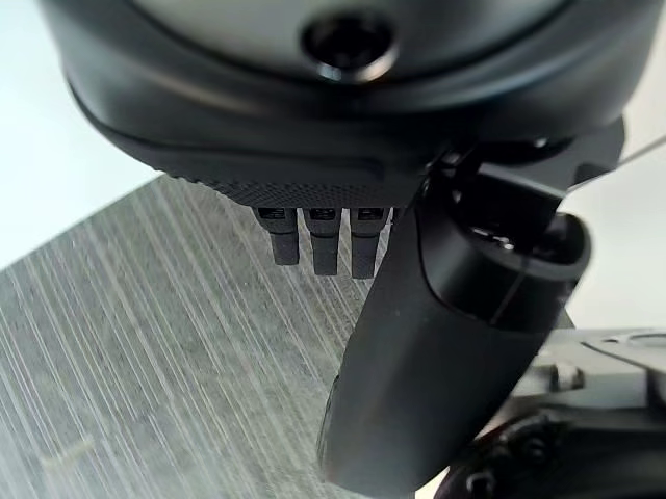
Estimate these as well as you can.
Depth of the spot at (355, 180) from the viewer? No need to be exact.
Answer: 7 centimeters
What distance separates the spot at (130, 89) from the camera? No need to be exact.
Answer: 5 centimeters
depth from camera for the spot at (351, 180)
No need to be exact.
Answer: 7 centimeters
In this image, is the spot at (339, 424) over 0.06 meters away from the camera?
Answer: Yes
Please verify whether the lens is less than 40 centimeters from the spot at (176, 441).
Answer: No
